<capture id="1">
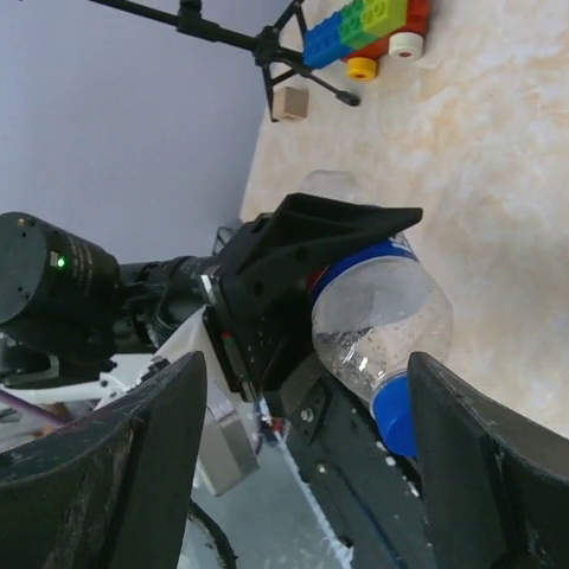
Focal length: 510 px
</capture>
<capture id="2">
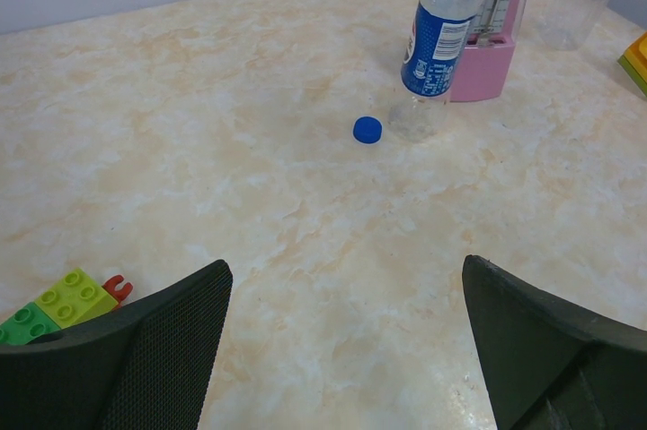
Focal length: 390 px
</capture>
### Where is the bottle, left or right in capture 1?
Right

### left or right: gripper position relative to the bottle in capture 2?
Left

